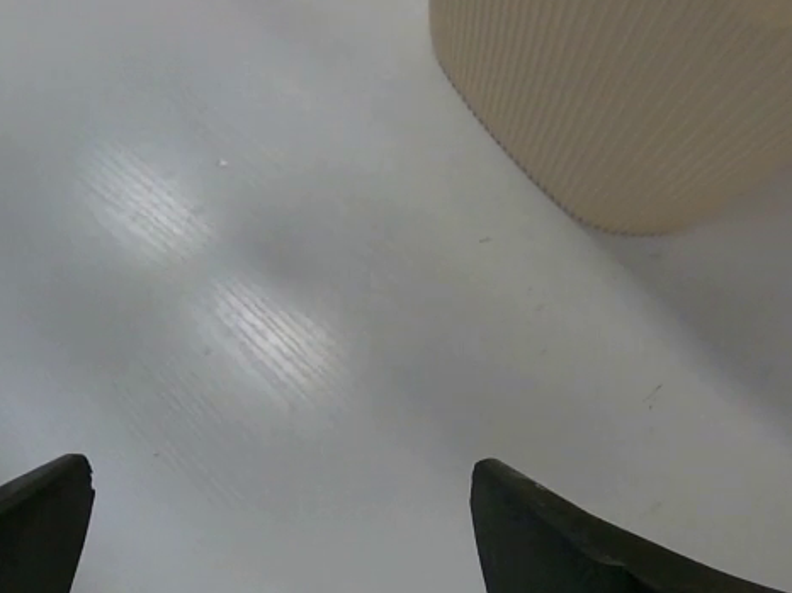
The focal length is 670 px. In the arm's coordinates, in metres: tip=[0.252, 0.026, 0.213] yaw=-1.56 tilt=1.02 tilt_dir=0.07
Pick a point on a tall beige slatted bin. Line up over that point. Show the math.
Tall beige slatted bin: pixel (646, 102)
Spot straight below the gripper: (335, 480)
Offset right in the image ≈ 0.119 m
Offset up in the image ≈ 0.133 m
Image right, in the arm's axes = (cos(yaw), sin(yaw)) = (cos(-1.56), sin(-1.56)) = (0.011, -1.000)
Image up, in the arm's axes = (-sin(yaw), cos(yaw)) = (1.000, 0.011)
Move = offset right · image right + offset up · image up = 0.119 · (0.011, -1.000) + 0.133 · (1.000, 0.011) = (0.134, -0.118) m
Target = tip + move = (0.252, 0.026) + (0.134, -0.118) = (0.386, -0.092) m
Distance to move = √(0.134² + (-0.118)²) = 0.179 m
Lined up to begin with (within 0.02 m)? 0.179 ≥ 0.02, so no
